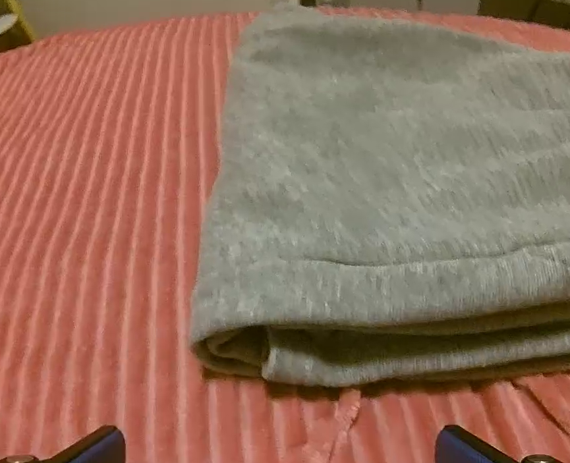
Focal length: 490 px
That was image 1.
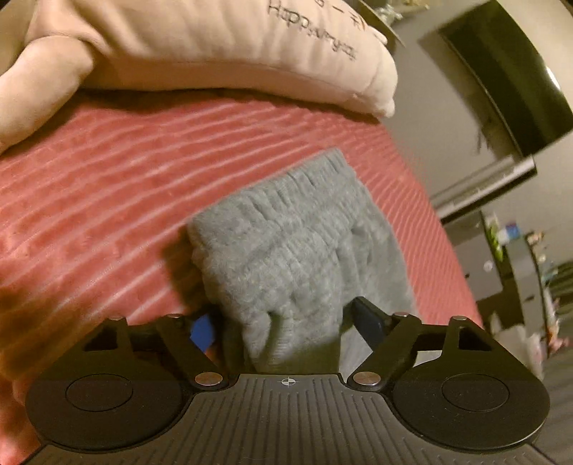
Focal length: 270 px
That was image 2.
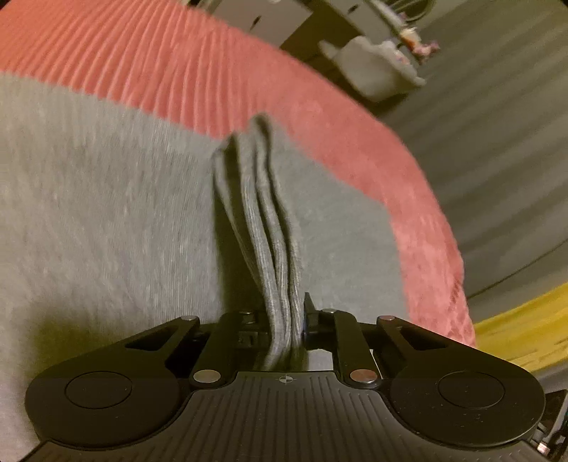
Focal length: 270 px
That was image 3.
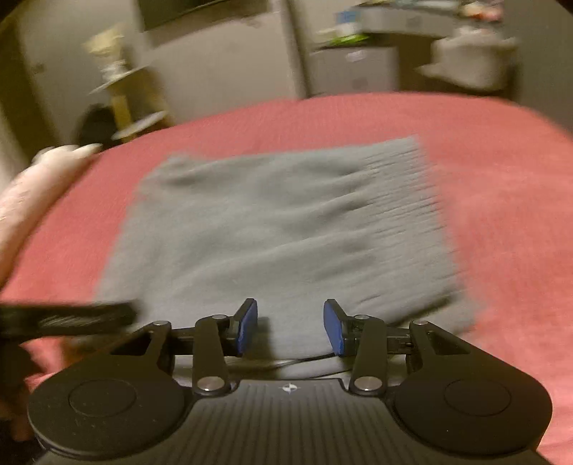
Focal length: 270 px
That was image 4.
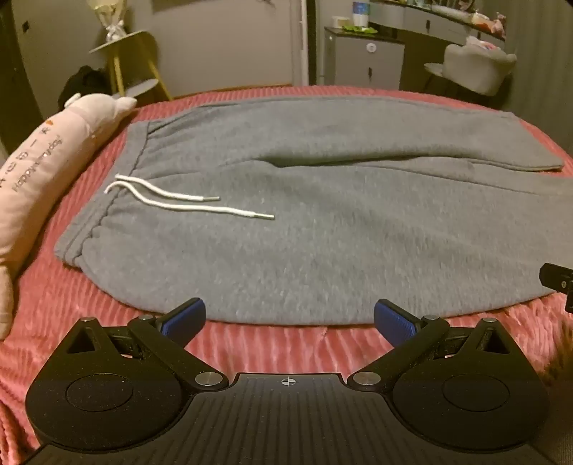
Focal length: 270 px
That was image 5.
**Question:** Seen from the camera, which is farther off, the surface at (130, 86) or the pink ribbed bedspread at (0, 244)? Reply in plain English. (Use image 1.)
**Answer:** Between the pink ribbed bedspread at (0, 244) and the surface at (130, 86), the one that lies farther from the camera is the surface at (130, 86).

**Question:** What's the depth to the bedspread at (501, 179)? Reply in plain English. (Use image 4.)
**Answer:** The bedspread at (501, 179) sits 10.4 inches from the camera.

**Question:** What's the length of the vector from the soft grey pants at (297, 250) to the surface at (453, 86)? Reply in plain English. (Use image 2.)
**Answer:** Measured in 3D, the distance from the soft grey pants at (297, 250) to the surface at (453, 86) is 70.9 inches.

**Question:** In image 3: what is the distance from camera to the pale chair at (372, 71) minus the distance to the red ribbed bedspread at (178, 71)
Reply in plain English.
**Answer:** The difference in camera distance, the pale chair at (372, 71) minus the red ribbed bedspread at (178, 71), is 33.8 inches.

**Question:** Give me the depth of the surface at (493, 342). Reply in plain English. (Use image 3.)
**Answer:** The estimated depth of the surface at (493, 342) from the camera is 34.2 inches.

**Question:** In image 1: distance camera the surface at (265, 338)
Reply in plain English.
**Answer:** The surface at (265, 338) is at a depth of 6.8 inches.

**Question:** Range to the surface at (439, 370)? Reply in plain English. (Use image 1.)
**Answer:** The camera sees the surface at (439, 370) at a depth of 6.9 inches.

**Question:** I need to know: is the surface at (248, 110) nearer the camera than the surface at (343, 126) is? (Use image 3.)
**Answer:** yes

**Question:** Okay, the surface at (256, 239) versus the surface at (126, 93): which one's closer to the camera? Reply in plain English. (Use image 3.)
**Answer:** In the depth comparison of the surface at (256, 239) and the surface at (126, 93), the closer one is the surface at (256, 239).

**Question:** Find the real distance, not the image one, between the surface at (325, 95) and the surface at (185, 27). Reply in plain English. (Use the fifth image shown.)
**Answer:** In the real scene, the surface at (325, 95) and the surface at (185, 27) are separated by 62.0 inches, point to point.

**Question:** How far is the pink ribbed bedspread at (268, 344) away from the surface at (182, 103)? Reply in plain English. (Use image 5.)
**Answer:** As the crow flies, the pink ribbed bedspread at (268, 344) to the surface at (182, 103) is 22.2 inches.

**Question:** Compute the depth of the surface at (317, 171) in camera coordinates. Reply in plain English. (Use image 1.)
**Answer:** Seen from the camera, the surface at (317, 171) lies at a depth of 8.1 inches.

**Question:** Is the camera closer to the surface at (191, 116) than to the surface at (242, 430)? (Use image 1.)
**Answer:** no

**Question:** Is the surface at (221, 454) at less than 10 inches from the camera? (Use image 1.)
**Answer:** yes

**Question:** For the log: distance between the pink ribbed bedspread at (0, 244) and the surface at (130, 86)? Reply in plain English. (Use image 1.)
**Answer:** distance from the pink ribbed bedspread at (0, 244) to the surface at (130, 86) is roughly 7.4 inches

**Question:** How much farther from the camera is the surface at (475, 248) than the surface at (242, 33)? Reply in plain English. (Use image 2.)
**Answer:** The distance from the camera to the surface at (475, 248) exceeds that to the surface at (242, 33) by 41.3 inches.

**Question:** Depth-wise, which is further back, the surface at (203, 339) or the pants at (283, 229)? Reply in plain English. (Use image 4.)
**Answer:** Out of the surface at (203, 339) and the pants at (283, 229), the one further from the camera is the pants at (283, 229).

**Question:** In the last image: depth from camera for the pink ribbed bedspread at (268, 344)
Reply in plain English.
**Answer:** The camera's distance to the pink ribbed bedspread at (268, 344) comes out to 8.5 inches.

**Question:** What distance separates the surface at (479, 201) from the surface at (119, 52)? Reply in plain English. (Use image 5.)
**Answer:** The surface at (479, 201) and the surface at (119, 52) sit about 84.8 inches from each other.

